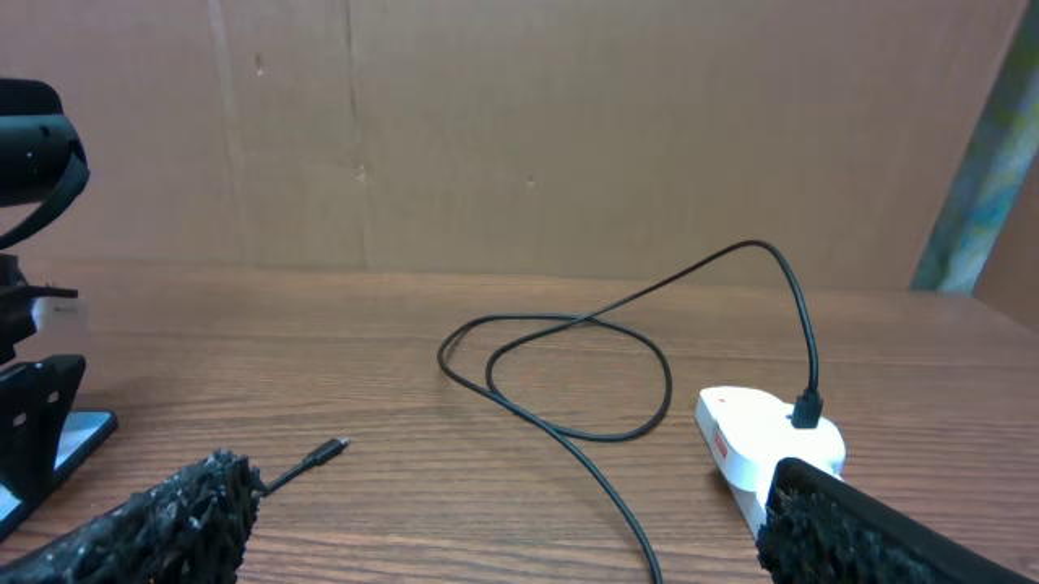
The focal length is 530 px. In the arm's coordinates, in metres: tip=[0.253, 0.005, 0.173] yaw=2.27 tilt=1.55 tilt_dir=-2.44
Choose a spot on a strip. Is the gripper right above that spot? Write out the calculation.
Strip: at (750, 442)
Spot straight below the gripper: below the picture
Gap right in the picture ≈ 0.141 m
Gap up in the picture ≈ 0.164 m
Picture right, in the arm's axes = (cos(yaw), sin(yaw)) = (cos(2.27), sin(2.27)) = (-0.644, 0.765)
Picture up, in the arm's axes = (-sin(yaw), cos(yaw)) = (-0.765, -0.644)
Move = gap right × picture right + gap up × picture up = 0.141 × (-0.644, 0.765) + 0.164 × (-0.765, -0.644) = (-0.216, 0.002) m
New position = tip + move = (0.253, 0.005) + (-0.216, 0.002) = (0.037, 0.007) m
Length of the move = √((-0.216)² + 0.002²) = 0.216 m
Lined up (within 0.02 m)? 0.216 ≥ 0.02, so no
